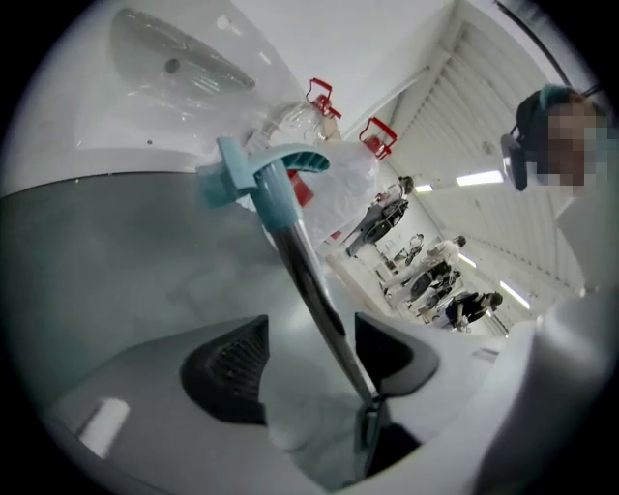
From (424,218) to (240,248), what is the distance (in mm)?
6423

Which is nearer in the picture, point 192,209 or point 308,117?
point 192,209

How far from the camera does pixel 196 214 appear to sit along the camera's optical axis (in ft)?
1.235

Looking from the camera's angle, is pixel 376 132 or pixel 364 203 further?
pixel 376 132

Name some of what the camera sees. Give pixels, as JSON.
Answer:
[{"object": "grip", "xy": [261, 174]}, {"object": "pole", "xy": [299, 271]}]

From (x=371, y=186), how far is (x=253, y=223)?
44.9 centimetres

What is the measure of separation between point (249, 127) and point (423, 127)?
147.67 inches

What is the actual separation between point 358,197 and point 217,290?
0.457 metres

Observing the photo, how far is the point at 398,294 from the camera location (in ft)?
8.116

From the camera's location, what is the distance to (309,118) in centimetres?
42.2

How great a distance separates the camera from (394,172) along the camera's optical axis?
4.770 meters

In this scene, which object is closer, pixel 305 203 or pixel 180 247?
pixel 180 247

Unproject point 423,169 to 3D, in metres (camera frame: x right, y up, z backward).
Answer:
(3.281, 2.254, -3.435)

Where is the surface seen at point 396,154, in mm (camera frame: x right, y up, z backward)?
(2921, 3198, -4212)

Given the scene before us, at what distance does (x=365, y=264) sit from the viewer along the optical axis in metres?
2.729

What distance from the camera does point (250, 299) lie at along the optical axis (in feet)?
1.145

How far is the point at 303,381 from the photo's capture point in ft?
0.934

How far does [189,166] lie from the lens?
16.30 inches
